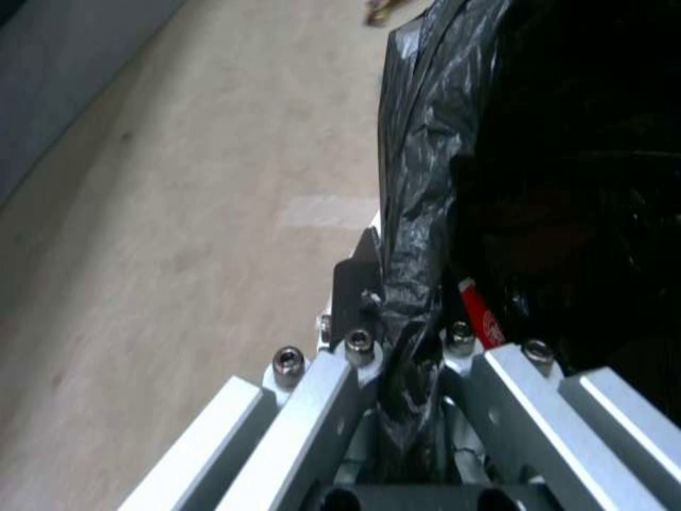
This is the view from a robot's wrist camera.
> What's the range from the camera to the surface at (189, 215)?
The surface at (189, 215) sits about 55.5 cm away.
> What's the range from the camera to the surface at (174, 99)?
The surface at (174, 99) sits about 67.6 cm away.
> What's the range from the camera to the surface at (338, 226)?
The surface at (338, 226) sits about 50.7 cm away.
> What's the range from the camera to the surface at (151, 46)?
The surface at (151, 46) sits about 76.0 cm away.
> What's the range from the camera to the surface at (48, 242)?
The surface at (48, 242) sits about 57.3 cm away.
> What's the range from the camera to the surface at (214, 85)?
The surface at (214, 85) sits about 67.8 cm away.
